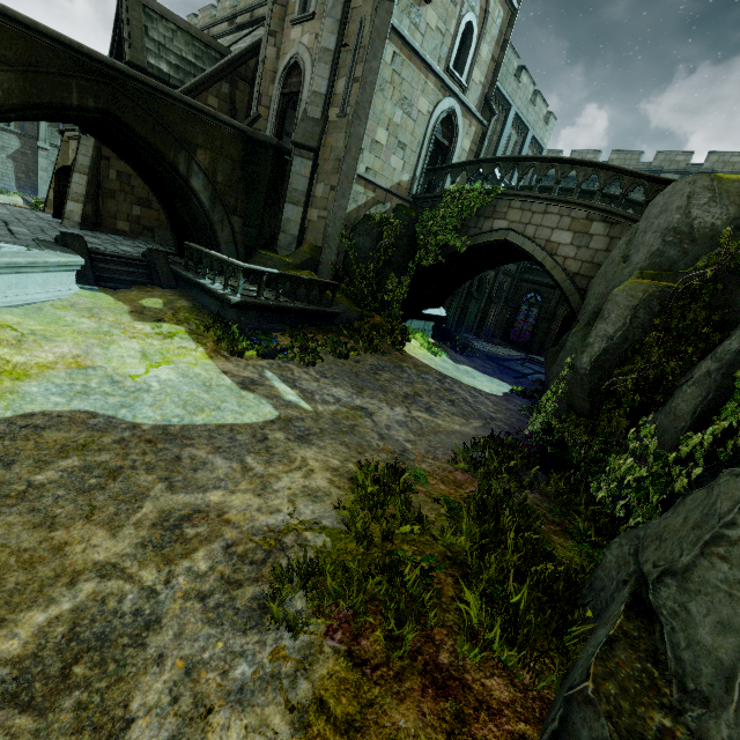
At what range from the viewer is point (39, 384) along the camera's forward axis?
224 inches

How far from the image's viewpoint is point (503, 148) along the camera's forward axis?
23641 millimetres

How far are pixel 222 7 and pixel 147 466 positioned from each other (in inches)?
1324

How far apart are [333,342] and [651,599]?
986cm

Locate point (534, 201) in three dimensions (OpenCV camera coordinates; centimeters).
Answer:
(556, -568, 1248)

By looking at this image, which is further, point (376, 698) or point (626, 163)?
point (626, 163)

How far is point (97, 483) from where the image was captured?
4359mm

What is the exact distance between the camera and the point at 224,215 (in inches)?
507

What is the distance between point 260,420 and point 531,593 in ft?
16.3

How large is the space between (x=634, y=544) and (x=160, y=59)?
78.6 ft

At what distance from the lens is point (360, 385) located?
32.3 ft

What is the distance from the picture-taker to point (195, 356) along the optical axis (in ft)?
27.6

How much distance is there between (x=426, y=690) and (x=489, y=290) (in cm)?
2727

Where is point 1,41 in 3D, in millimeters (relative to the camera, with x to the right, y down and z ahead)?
(-8188, -7314, 8227)

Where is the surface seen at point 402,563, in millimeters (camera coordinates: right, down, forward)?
(355, 2086, 3984)

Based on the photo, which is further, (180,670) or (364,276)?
(364,276)

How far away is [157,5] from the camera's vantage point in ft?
55.2

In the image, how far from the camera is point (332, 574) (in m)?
3.77

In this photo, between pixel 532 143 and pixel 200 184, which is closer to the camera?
pixel 200 184

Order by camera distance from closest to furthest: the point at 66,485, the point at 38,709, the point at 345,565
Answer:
1. the point at 38,709
2. the point at 345,565
3. the point at 66,485

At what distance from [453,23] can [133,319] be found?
15905 millimetres

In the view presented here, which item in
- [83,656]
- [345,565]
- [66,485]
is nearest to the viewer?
[83,656]

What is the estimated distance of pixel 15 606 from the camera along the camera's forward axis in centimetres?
303
